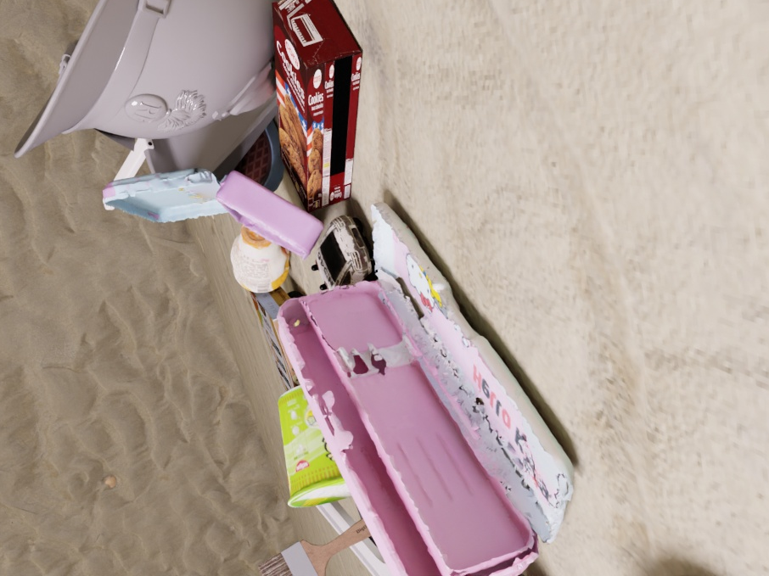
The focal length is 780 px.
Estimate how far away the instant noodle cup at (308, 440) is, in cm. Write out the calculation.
Edges: (282, 394), (332, 502)
True size ~ 12.2 cm
Size in the image = sqrt((332 - 282)**2 + (502 - 394)**2) = 119 px
Distance from the camera = focal length * true size / size in the image = 780 * 12.2 / 119 = 80.0 cm
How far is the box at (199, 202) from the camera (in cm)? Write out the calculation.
Edges: (111, 182), (321, 232)
True size ~ 16.5 cm
Size in the image = sqrt((321 - 111)**2 + (232 - 182)**2) = 216 px
Distance from the camera = focal length * true size / size in the image = 780 * 16.5 / 216 = 59.6 cm
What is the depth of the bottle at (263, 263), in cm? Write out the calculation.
Edges: (231, 247), (286, 278)
True size ~ 6.8 cm
Size in the image = sqrt((286 - 231)**2 + (278 - 247)**2) = 63 px
Distance from the camera = focal length * true size / size in the image = 780 * 6.8 / 63 = 84.2 cm
